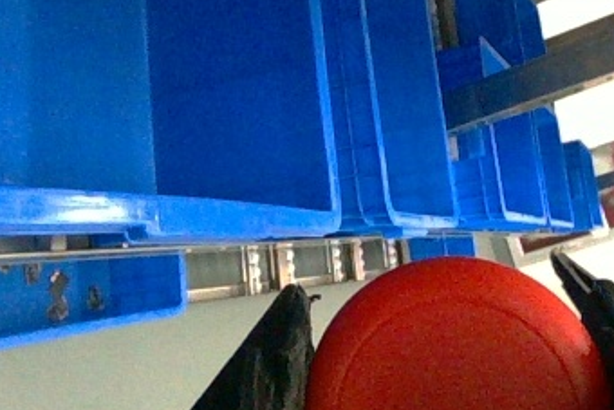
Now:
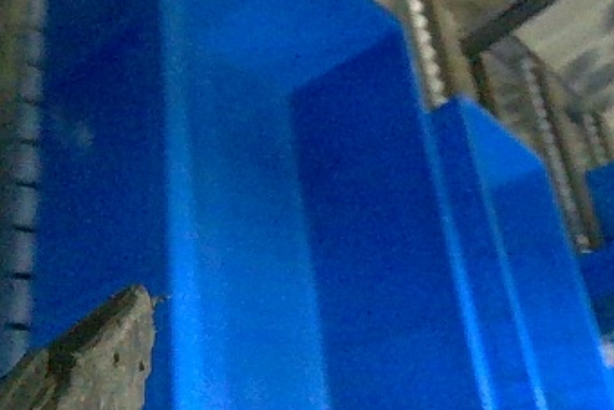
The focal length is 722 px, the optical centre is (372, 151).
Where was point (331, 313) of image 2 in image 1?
[166, 52]
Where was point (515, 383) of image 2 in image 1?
[360, 149]
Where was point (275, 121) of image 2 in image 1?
out of view
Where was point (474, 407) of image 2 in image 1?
[315, 159]
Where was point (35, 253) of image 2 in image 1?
out of view
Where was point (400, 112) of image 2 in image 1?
out of view
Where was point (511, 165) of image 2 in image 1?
out of view
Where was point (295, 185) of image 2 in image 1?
out of view
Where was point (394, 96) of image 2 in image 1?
out of view
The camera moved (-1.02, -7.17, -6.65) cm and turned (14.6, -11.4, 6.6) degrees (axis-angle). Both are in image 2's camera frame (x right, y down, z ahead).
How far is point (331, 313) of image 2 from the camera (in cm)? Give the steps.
In image 1: (166, 52)
Lens distortion: small
Without the rotation = (166, 52) rotated by (-14.6, 11.4, -6.6) degrees = (316, 253)
Shift in y = 253 - 313 = -60 px
Pixels from centre = 253 - 151 = 102 px
Depth = (focal length * move down - pixels from centre * move ahead) / shift = (722 * (-7.17) - 102 * (-6.65)) / (-60) = (-5176.74 - (-678.3)) / (-60) = -4498.44 / (-60) = 75.0 cm
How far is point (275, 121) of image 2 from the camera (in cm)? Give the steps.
In image 1: out of view, so can't triangulate
Estimated depth: about 82.6 cm
